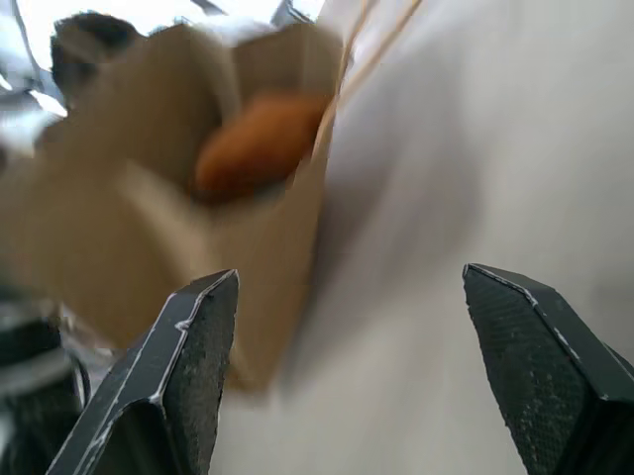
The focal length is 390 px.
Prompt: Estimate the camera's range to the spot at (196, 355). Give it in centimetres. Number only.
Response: 7

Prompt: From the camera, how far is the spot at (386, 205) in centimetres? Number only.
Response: 21

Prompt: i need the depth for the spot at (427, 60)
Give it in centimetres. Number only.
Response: 23

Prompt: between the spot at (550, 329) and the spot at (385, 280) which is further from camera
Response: spot at (385, 280)

